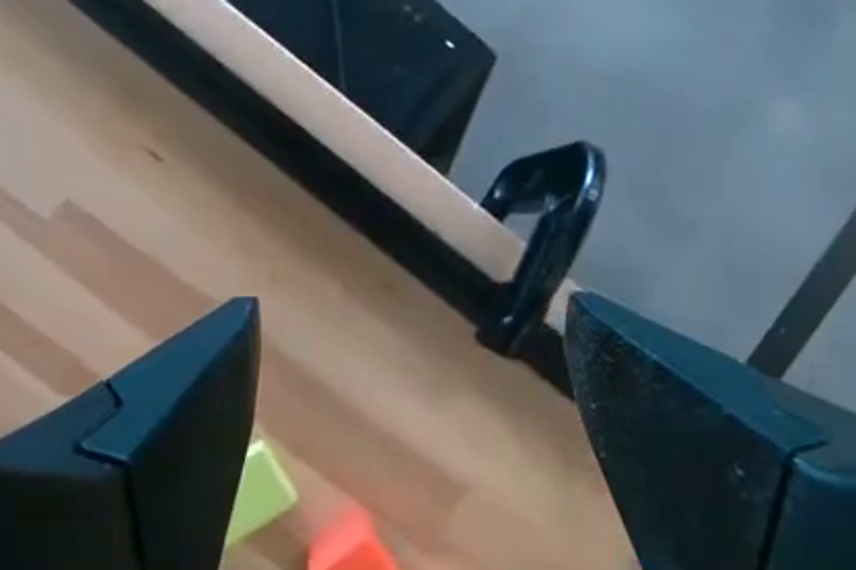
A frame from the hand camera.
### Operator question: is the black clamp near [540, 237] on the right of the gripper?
Yes

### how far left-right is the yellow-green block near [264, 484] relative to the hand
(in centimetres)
Left: 5.0cm

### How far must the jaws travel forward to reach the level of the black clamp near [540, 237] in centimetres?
16.7cm

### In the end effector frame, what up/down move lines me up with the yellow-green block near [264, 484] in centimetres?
Down: 15.9cm

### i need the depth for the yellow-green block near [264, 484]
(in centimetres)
29.0cm

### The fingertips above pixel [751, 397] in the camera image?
Yes

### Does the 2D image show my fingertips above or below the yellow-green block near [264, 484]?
Above

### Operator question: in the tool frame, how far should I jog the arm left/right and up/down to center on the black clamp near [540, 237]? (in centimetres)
Right: 6.8cm, down: 5.7cm

